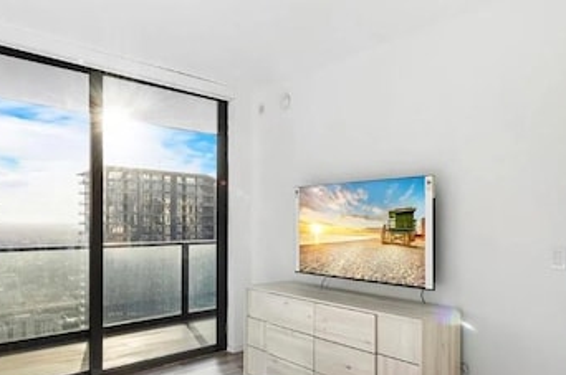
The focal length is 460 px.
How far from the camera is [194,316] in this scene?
14.0 ft

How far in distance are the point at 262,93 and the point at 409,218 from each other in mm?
2115

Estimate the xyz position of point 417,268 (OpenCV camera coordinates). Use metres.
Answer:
(0.84, 0.51, 2.80)

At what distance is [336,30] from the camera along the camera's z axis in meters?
3.12

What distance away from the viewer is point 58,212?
3.38 m

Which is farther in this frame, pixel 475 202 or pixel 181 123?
pixel 181 123

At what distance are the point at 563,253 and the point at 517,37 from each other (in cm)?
122

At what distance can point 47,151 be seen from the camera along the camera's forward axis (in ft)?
11.0

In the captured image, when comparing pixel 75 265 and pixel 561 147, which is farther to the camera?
pixel 75 265

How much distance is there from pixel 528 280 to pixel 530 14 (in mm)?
1452

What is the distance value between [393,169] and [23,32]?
2.64 meters

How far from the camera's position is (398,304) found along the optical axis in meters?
2.85

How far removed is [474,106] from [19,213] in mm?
3081

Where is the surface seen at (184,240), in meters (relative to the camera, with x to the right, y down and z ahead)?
(-0.88, 0.49, 4.14)

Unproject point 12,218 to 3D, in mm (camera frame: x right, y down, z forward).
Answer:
(-1860, 227, 3204)

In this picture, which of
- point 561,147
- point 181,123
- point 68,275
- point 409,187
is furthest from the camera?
point 181,123

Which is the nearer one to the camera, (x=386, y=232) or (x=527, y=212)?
(x=527, y=212)

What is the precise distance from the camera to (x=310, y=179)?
12.5ft

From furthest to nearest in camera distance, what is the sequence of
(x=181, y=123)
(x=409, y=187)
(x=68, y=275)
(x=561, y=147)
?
(x=181, y=123) > (x=68, y=275) > (x=409, y=187) > (x=561, y=147)

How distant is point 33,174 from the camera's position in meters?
3.28

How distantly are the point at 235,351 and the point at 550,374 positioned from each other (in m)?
2.70

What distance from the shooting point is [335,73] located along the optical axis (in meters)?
3.65

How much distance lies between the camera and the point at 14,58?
10.7ft
